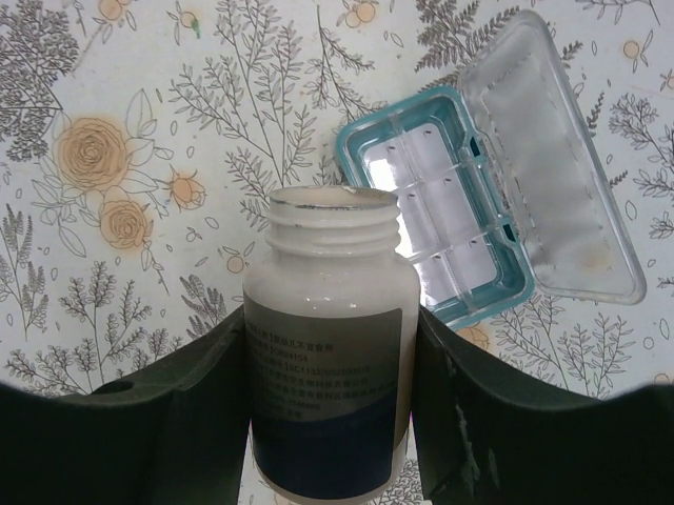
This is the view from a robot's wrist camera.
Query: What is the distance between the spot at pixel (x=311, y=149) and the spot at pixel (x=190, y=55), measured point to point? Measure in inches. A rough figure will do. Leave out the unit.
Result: 3
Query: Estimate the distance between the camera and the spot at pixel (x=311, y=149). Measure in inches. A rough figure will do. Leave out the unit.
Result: 9
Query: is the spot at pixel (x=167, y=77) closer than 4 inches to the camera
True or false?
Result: false
